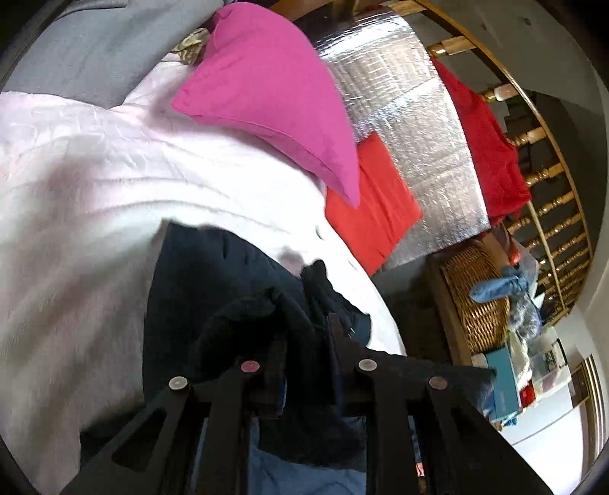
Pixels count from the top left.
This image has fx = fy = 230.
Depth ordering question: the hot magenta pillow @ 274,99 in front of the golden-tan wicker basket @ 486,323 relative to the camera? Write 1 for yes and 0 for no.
1
